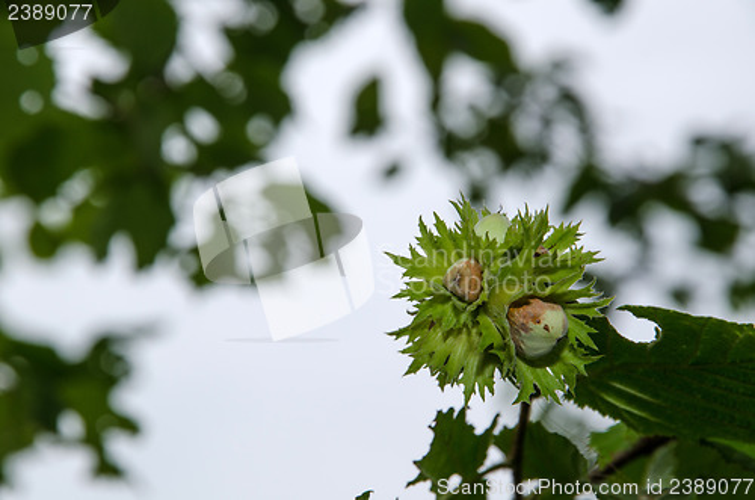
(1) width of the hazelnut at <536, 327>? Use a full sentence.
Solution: In reality, the hazelnut at <536, 327> is 16 mm wide.
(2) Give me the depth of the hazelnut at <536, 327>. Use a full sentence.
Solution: The distance from the camera to the hazelnut at <536, 327> is 311 mm.
